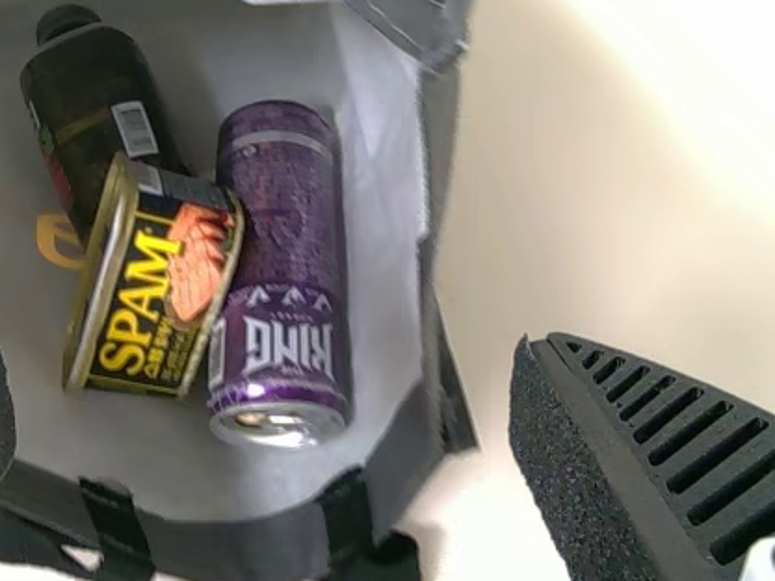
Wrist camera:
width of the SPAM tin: 6 cm
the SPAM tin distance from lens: 29 cm
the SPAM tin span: 9 cm
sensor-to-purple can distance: 28 cm
